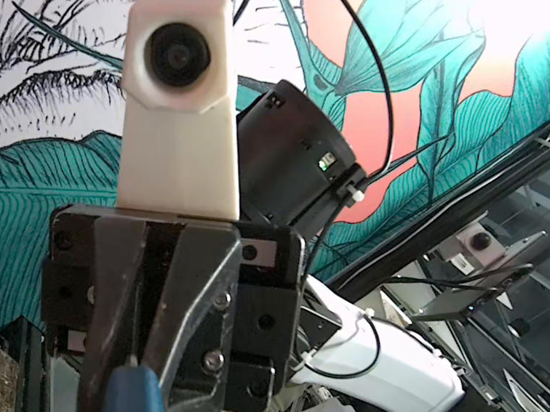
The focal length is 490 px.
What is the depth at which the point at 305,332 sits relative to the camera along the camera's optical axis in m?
0.32

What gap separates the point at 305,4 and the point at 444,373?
391 millimetres

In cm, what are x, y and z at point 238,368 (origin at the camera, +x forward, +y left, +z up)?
(18.9, 1.4, -5.8)

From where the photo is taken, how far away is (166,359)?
0.397ft

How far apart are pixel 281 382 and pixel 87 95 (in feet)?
1.48

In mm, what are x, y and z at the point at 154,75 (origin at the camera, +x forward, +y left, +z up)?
(160, 40, 40)

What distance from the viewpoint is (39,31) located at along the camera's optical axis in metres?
0.50

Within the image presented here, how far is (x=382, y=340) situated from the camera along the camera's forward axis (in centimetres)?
37.9

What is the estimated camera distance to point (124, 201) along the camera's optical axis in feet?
0.64

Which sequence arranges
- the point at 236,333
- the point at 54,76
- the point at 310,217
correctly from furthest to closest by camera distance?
the point at 54,76 → the point at 310,217 → the point at 236,333

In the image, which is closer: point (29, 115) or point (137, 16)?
point (137, 16)

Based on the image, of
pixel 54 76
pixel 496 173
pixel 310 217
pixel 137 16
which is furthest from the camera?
pixel 496 173

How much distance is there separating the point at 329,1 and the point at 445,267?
423 mm

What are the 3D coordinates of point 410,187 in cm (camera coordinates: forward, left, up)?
(78.8, -17.8, 2.1)

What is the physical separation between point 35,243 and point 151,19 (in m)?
0.52

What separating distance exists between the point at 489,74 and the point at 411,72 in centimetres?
11.3

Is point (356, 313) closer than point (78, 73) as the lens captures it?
Yes

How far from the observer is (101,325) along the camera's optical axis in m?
0.13

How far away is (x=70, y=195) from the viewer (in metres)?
0.58

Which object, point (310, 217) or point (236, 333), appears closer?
point (236, 333)

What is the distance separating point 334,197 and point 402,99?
475 millimetres

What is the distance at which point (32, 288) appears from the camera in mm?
610

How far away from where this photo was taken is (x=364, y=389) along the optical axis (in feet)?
1.23
